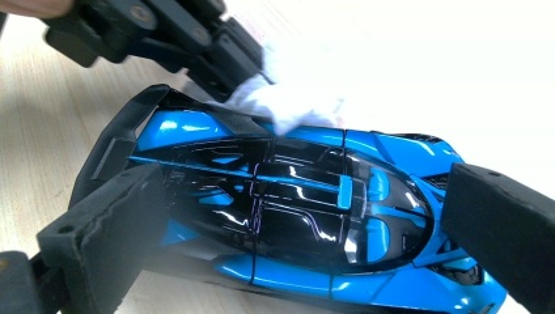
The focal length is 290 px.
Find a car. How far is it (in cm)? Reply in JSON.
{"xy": [305, 207], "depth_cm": 8.8}
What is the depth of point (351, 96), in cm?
15.3
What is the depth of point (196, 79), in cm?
12.0
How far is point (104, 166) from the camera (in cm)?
10.2
